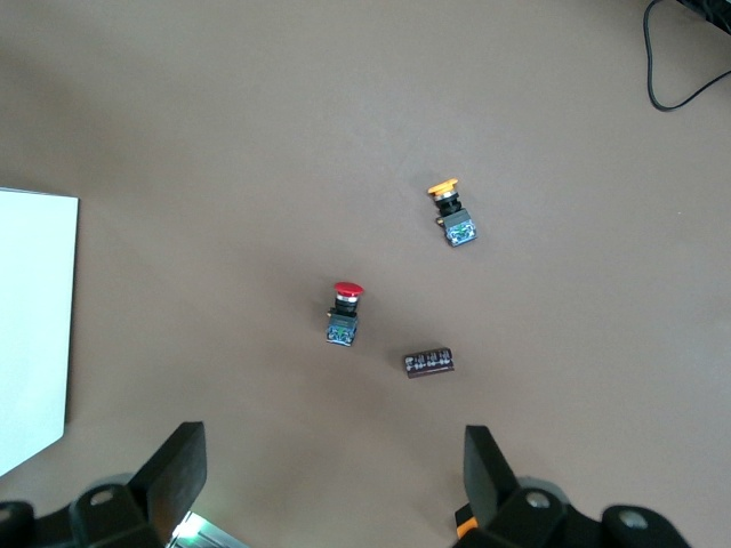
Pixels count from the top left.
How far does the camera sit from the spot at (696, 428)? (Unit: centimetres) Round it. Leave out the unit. 58
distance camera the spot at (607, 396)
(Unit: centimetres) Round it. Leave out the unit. 58
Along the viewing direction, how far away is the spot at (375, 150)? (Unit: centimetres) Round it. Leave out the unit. 57
